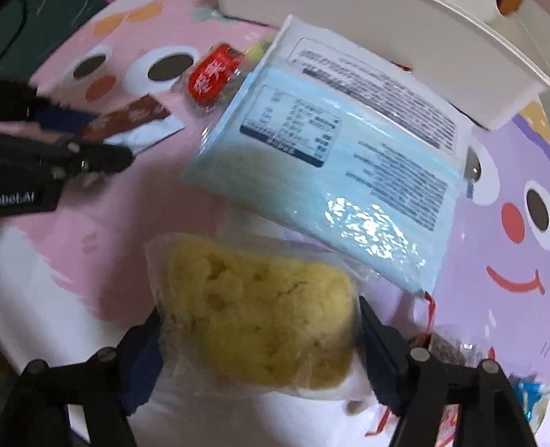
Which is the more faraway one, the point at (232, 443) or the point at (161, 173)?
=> point at (161, 173)
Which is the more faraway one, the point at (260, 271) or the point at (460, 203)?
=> point at (460, 203)
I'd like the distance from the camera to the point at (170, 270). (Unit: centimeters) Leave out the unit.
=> 10
